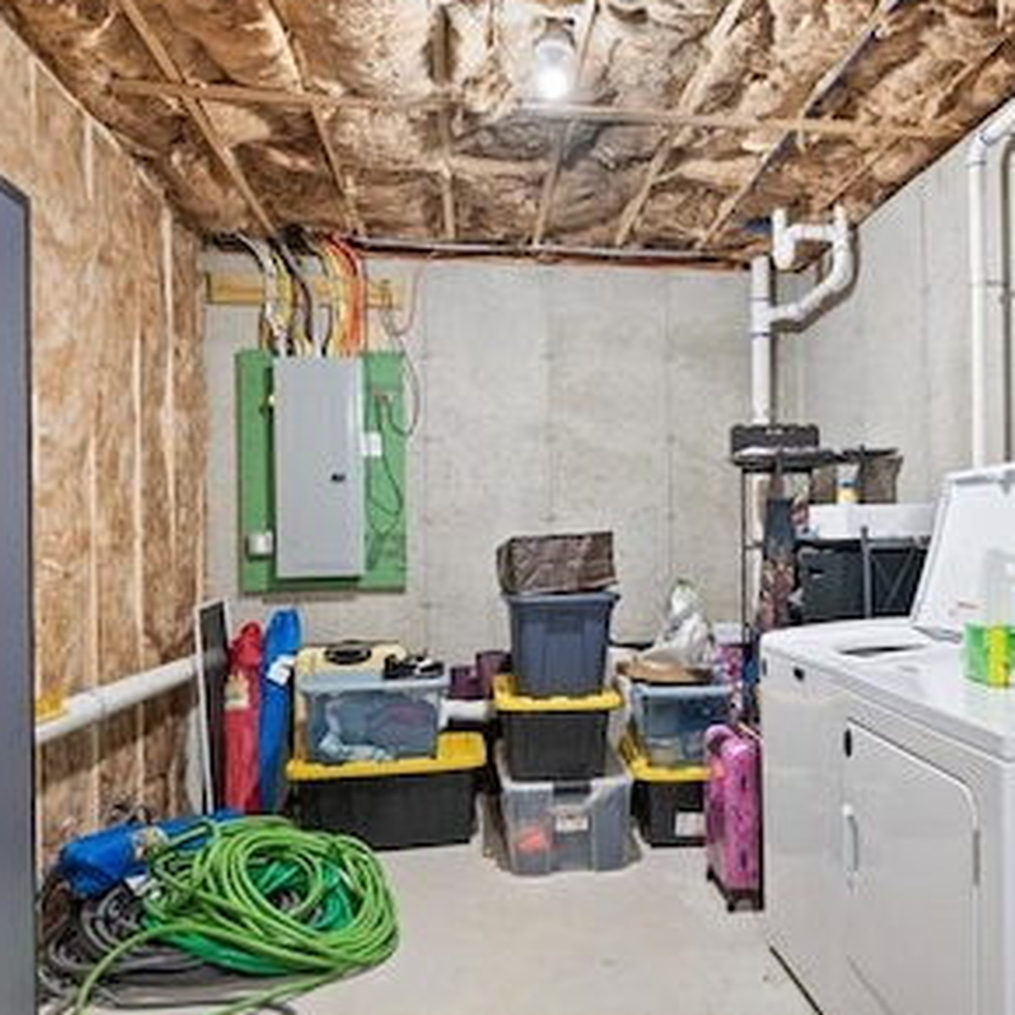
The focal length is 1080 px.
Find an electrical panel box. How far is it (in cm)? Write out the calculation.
Pixel: (316, 463)
Endpoints: (320, 358), (323, 589)
Span in the image = √((323 − 320)² + (589 − 358)²) = 231 px
Actual span ≈ 81.7 cm
Distance = focal length × actual span ÷ span in the image = 1080 × 81.7 ÷ 231 = 382.0 cm
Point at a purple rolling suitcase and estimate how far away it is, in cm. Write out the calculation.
Pixel: (733, 813)
Endpoints: (726, 726), (736, 908)
Span in the image = √((736 − 726)² + (908 − 726)²) = 182 px
Actual span ≈ 46.5 cm
Distance = focal length × actual span ÷ span in the image = 1080 × 46.5 ÷ 182 = 275.9 cm
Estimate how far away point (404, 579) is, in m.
3.89
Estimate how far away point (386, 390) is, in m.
3.88
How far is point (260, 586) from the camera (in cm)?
383.5
